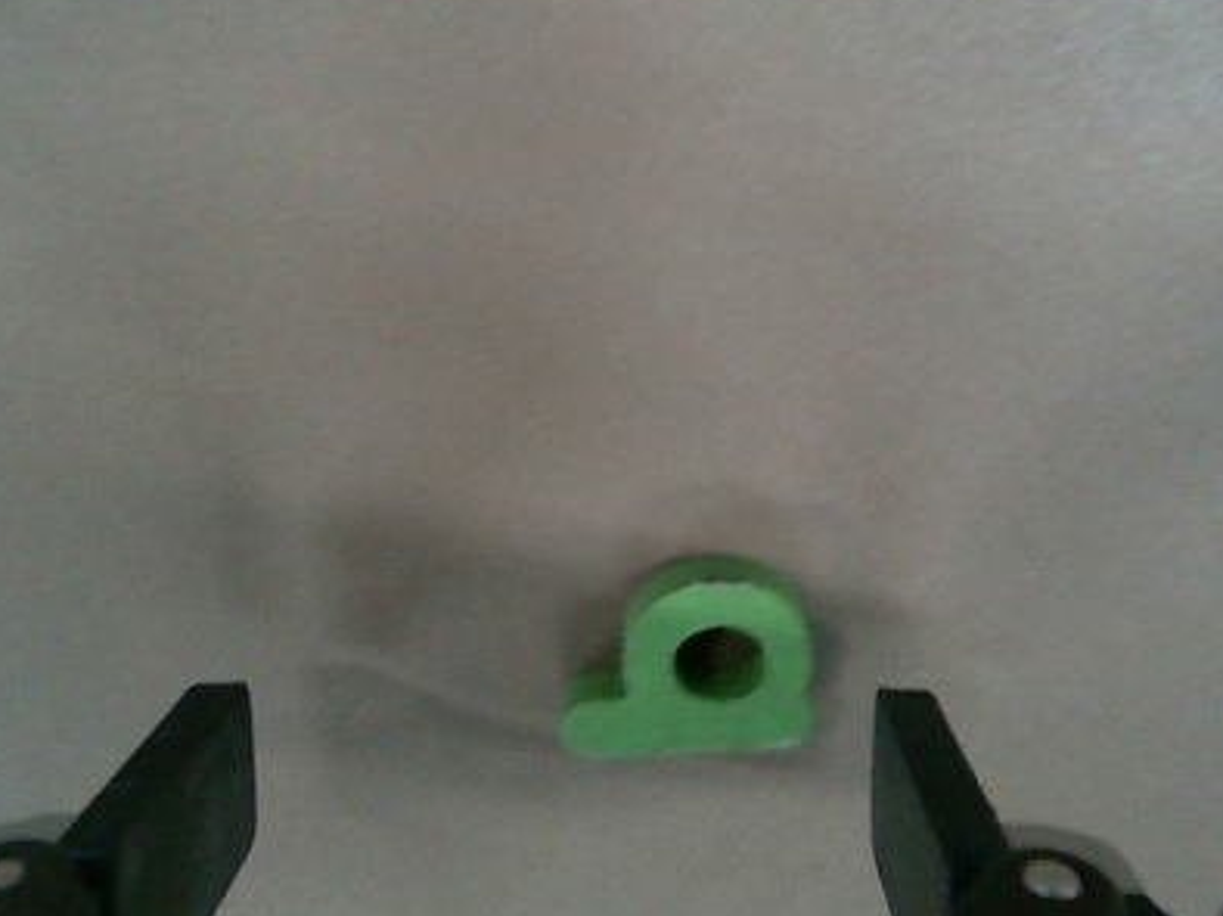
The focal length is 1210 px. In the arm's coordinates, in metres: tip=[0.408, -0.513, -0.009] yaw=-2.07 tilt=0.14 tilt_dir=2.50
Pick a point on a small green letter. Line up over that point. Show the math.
Small green letter: pixel (699, 662)
Where the gripper would land: (561, 768)
Gap right in the image ≈ 0.020 m
Gap up in the image ≈ 0.016 m
Image right, in the arm's axes = (cos(yaw), sin(yaw)) = (cos(-2.07), sin(-2.07)) = (-0.479, -0.878)
Image up, in the arm's axes = (-sin(yaw), cos(yaw)) = (0.878, -0.479)
Move = gap right * image right + gap up * image up = 0.020 * (-0.479, -0.878) + 0.016 * (0.878, -0.479) = (0.004, -0.025) m
New position = tip + move = (0.408, -0.513) + (0.004, -0.025) = (0.412, -0.538) m
Distance to move = sqrt(0.004^2 + (-0.025)^2) = 0.025 m
Lined up to begin with (within 0.02 m)? 0.025 >= 0.02, so no
